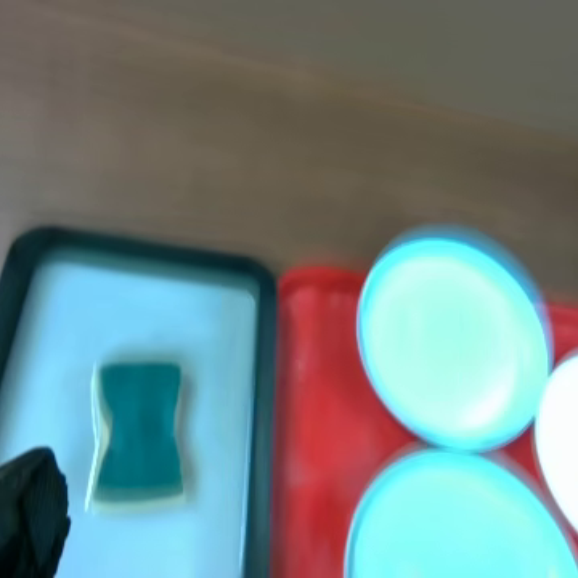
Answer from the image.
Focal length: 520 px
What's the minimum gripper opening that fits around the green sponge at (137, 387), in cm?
5.0 centimetres
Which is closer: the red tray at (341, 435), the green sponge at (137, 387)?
the green sponge
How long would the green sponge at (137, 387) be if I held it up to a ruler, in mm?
88 millimetres
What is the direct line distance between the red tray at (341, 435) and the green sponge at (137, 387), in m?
0.154 metres
